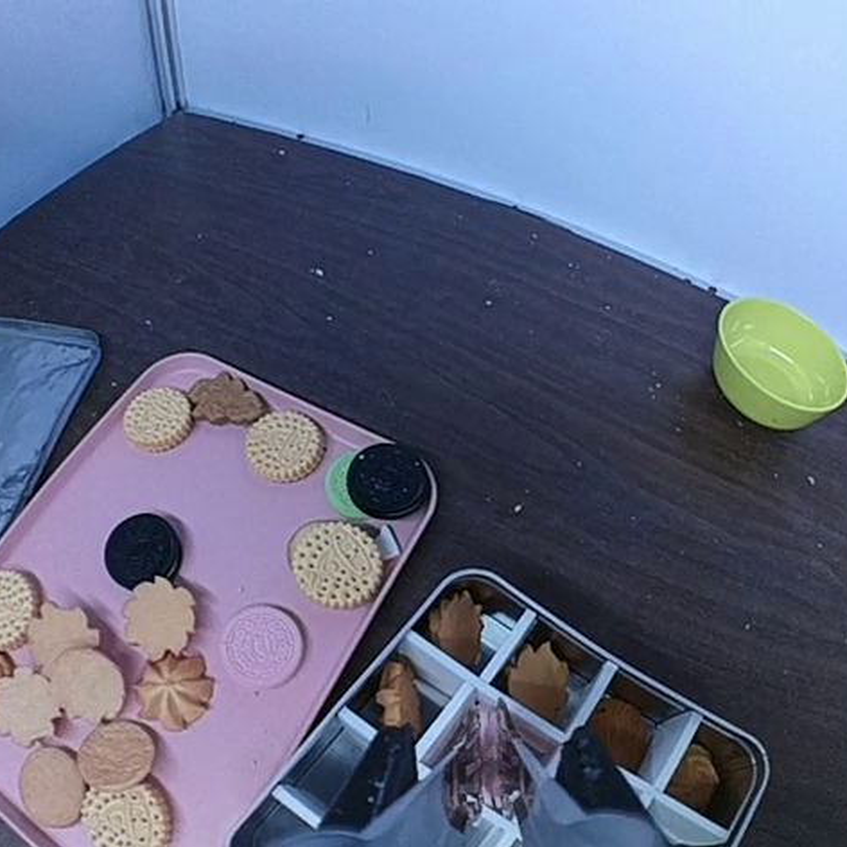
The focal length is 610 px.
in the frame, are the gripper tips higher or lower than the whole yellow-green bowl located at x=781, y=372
lower
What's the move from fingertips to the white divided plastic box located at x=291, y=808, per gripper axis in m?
0.08m left, 0.14m down, 0.07m forward
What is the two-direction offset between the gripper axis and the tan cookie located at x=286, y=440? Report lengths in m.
0.12m left, 0.06m down
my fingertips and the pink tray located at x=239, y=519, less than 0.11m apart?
no
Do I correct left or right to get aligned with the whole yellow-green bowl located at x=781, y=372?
right
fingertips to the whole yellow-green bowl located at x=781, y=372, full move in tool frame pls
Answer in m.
0.24m right, 0.05m down, 0.36m forward
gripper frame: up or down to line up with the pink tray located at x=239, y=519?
down
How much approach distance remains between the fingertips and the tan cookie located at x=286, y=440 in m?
approximately 0.26m
